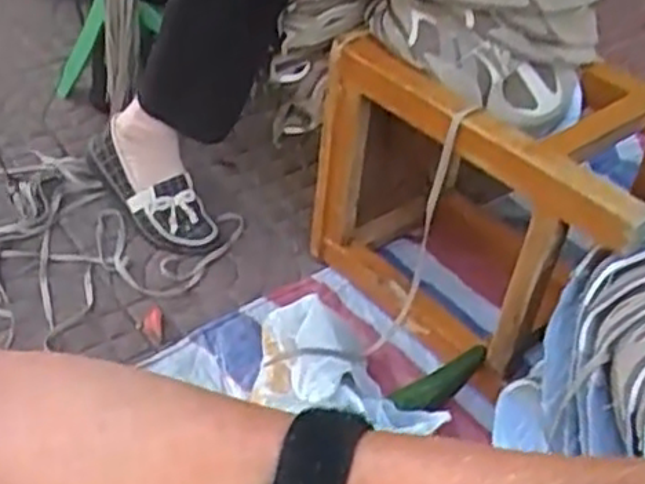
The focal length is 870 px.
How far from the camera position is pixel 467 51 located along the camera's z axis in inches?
33.89

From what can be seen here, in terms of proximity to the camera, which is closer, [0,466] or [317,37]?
[0,466]

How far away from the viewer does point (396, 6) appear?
0.891 meters

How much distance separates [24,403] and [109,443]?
32mm

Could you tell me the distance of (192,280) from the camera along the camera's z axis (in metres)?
1.077

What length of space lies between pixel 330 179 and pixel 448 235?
224 mm

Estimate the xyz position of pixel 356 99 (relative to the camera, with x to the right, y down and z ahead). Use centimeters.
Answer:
(3.6, -15.3, 94.0)

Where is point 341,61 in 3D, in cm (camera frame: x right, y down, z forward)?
(1.9, -19.0, 91.6)

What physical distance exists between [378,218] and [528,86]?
0.314m

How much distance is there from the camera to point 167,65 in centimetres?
101.5

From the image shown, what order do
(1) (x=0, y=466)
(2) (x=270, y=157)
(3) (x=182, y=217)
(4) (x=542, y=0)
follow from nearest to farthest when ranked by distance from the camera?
1. (1) (x=0, y=466)
2. (4) (x=542, y=0)
3. (3) (x=182, y=217)
4. (2) (x=270, y=157)

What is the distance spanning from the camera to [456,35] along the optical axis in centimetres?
85.6

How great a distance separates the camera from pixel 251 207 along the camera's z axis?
119.7 cm

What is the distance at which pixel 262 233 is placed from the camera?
1.159 m

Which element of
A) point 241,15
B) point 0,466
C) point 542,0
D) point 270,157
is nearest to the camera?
point 0,466

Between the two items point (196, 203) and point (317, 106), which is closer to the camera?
point (317, 106)

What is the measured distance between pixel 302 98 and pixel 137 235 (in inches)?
11.31

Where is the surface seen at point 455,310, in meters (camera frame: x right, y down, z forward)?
(0.158, 0.082, 1.043)

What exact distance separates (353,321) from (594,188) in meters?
0.379

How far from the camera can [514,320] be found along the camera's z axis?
88.2 cm

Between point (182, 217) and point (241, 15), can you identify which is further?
point (182, 217)

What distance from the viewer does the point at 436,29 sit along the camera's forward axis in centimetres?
85.6

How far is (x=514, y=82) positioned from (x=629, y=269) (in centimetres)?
22.6
